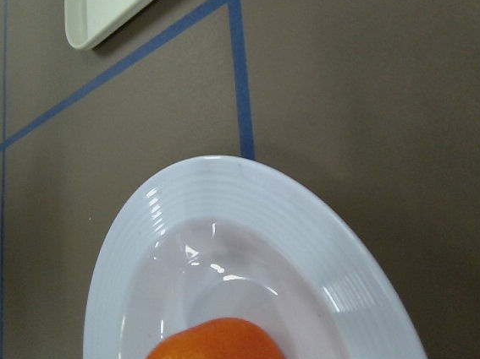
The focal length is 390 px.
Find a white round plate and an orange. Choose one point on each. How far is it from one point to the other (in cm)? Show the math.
White round plate: at (221, 236), depth ≈ 19.5 cm
Orange: at (224, 349), depth ≈ 17.1 cm
Offset in the image plane ≈ 4.6 cm
Depth offset = 19.5 - 17.1 = 2.4 cm
Distance = √(offset in the image plane² + depth offset²) = √(4.6² + 2.4²) = 5.2 cm
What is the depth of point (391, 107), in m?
0.169
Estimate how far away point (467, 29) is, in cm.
15.1
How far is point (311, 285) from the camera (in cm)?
15.4
